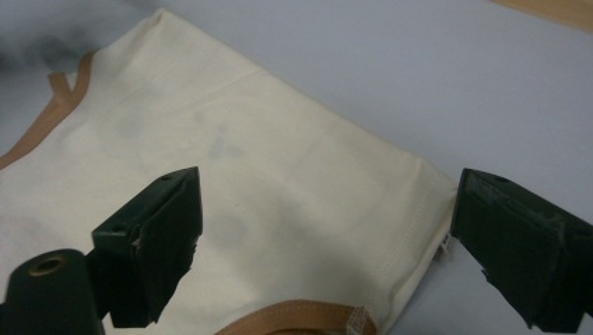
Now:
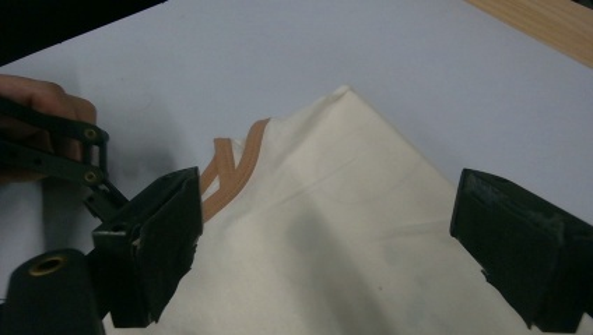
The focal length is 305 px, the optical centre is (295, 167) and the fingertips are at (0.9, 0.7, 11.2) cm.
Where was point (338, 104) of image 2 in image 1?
[159, 25]
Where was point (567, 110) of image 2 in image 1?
out of view
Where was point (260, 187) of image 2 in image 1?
[94, 103]
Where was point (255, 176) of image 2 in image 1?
[88, 96]
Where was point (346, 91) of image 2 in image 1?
[163, 12]
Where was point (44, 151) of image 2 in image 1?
out of view
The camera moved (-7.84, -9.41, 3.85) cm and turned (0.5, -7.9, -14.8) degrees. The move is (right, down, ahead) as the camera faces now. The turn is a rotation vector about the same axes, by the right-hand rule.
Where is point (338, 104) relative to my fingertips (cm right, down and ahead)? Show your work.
Match in image 1: (159, 25)
Lens distortion: small
Corrected for the turn = (159, 25) rotated by (-0.5, 7.9, 14.8) degrees = (245, 11)
Parallax in x = 245 − 338 = -93 px
Pixels from centre = 245 − 295 = -50 px
Depth = (focal length × move right − pixels from centre × move ahead) / parallax = (305 × (-7.84) − (-50) × 3.85) / (-93) = (-2391.2 − (-192.5)) / (-93) = -2198.7 / (-93) = 23.6 cm
Right of the camera = (x − centre x) × depth / focal length = (338 − 295) × 23.6 / 305 = 3.3 cm
Down from the camera = (y − centre y) × depth / focal length = (104 − 167) × 23.6 / 305 = -4.9 cm
From the fingertips = (right, down, depth) − fingertips = (3.3, -4.9, 23.6) − (0.9, 0.7, 11.2) = (2.4, -5.6, 12.4) cm
Between the fingers? no
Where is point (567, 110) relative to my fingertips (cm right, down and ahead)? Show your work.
Match in image 1: out of view, so can't triangulate
Estimated depth ≈ 20.4 cm
Right of the camera = (x − centre x) × depth / focal length = (567 − 295) × 20.4 / 305 = 18.2 cm
Down from the camera = (y − centre y) × depth / focal length = (110 − 167) × 20.4 / 305 = -3.8 cm
From the fingertips = (right, down, depth) − fingertips = (18.2, -3.8, 20.4) − (0.9, 0.7, 11.2) = (17.3, -4.5, 9.2) cm
Between the fingers? no
